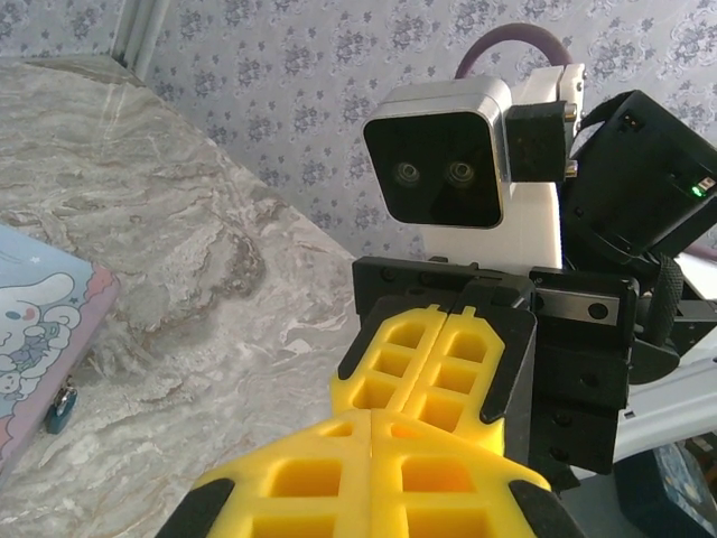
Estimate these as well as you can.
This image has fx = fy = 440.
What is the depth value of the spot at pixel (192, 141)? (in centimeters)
66.3 centimeters.

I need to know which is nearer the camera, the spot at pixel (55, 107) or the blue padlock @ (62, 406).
The blue padlock @ (62, 406).

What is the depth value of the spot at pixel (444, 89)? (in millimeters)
113 millimeters.

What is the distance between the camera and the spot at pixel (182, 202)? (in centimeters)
56.6 centimeters.

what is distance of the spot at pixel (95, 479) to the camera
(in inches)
12.6 inches.

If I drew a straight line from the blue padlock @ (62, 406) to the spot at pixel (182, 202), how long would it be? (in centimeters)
31.6 centimeters.

